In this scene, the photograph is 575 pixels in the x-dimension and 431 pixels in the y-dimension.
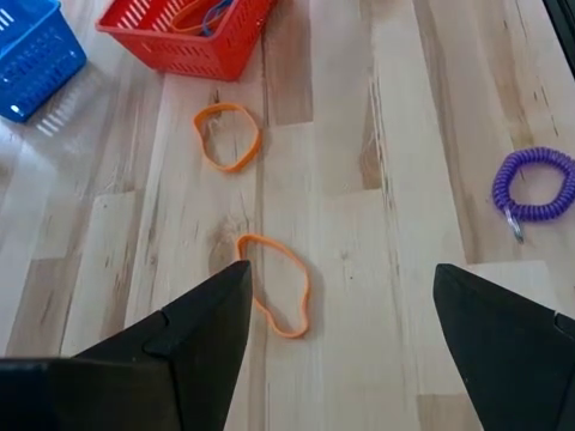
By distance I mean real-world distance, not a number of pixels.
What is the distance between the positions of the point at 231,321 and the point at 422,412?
0.516 ft

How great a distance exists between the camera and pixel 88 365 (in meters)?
0.043

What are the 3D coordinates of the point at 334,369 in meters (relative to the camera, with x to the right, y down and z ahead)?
(0.027, 0.087, 0.217)

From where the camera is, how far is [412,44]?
300 millimetres

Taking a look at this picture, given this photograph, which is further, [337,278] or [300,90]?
[300,90]

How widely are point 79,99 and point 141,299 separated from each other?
0.212 meters

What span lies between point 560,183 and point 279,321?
0.191 meters

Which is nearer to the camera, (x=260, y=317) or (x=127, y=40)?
(x=260, y=317)

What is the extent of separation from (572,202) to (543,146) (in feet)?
0.142

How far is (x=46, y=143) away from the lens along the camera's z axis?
0.350 meters

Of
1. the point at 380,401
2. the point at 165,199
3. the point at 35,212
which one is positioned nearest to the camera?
the point at 380,401

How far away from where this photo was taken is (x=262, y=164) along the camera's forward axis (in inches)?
11.27

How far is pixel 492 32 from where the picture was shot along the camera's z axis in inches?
11.27

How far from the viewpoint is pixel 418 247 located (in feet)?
0.766

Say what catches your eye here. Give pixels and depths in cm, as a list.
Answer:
- purple coil [536,186]: 23.0 cm

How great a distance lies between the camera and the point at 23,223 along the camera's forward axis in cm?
31.8

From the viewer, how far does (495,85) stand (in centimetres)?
26.7

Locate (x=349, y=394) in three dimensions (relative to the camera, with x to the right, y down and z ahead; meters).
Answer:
(0.034, 0.098, 0.210)
